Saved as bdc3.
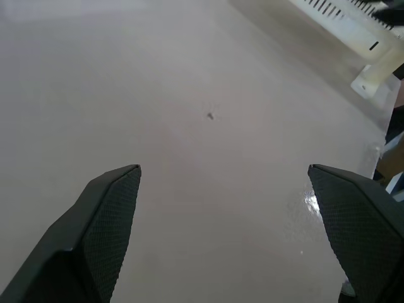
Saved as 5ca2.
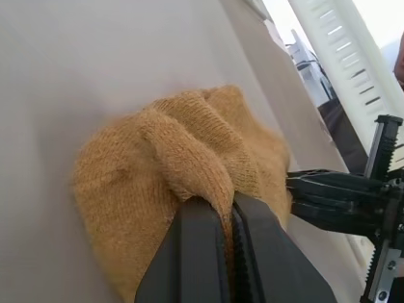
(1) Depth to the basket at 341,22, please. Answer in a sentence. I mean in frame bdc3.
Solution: Measured from the camera, the basket at 341,22 is 376mm away.
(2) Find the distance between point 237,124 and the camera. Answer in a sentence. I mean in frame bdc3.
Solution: The camera depth at point 237,124 is 246mm.
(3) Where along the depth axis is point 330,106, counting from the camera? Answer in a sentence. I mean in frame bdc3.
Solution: The estimated depth of point 330,106 from the camera is 353mm.
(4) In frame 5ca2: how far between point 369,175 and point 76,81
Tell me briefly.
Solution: Straight-line distance, point 369,175 to point 76,81: 203mm.
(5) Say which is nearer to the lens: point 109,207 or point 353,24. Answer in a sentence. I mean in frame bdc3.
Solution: Comparing point 109,207 with point 353,24, the nearer to the camera is point 109,207.
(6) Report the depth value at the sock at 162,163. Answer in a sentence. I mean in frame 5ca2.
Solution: Along the camera's viewing axis, the sock at 162,163 is 99mm out.
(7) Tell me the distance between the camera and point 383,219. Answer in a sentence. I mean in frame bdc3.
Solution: The depth of point 383,219 is 62mm.
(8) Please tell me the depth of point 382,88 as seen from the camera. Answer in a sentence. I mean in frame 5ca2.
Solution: The estimated depth of point 382,88 from the camera is 334mm.
